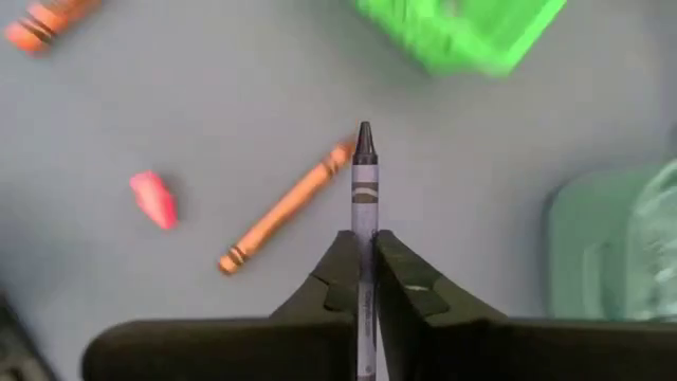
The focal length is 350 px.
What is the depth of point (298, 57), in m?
0.165
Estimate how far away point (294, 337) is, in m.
0.035
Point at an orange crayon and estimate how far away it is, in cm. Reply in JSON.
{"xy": [282, 207], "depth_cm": 16.2}
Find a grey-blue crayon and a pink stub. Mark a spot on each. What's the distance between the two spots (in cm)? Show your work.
Grey-blue crayon: pixel (364, 201), depth: about 10.0 cm
Pink stub: pixel (153, 198), depth: about 15.2 cm
Gap across the image: about 8.9 cm
Depth gap = 15.2 - 10.0 = 5.2 cm
Total distance = sqrt(gap across the image^2 + depth gap^2) = sqrt(8.9^2 + 5.2^2) = 10.3 cm
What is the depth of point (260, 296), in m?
0.169
